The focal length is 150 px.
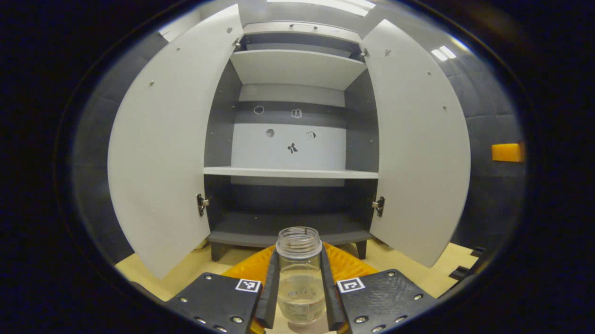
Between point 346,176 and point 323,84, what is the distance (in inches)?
22.04

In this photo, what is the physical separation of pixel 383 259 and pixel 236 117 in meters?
0.918

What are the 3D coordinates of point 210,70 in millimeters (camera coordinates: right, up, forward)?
(-244, 308, 287)

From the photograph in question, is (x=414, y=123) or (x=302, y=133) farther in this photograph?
(x=302, y=133)

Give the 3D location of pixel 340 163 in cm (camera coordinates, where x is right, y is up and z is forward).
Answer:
(20.5, 1.7, 70.8)

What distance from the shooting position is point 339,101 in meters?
0.688

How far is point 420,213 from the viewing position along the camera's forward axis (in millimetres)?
220

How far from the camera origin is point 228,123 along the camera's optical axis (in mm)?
543

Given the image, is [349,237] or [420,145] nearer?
[420,145]

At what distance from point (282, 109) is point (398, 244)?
0.726 meters

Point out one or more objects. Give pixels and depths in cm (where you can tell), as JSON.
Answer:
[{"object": "orange block", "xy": [506, 152]}, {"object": "cabinet shelves", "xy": [299, 67], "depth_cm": 49.9}, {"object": "clear glass bottle", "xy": [299, 275]}]

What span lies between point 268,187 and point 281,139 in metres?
0.248

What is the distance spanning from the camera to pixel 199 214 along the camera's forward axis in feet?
0.996

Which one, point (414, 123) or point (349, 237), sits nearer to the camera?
point (414, 123)

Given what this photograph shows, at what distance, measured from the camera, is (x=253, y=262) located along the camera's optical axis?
0.317ft

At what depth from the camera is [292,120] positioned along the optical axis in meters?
0.668

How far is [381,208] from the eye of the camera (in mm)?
357

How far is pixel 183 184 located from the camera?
250mm
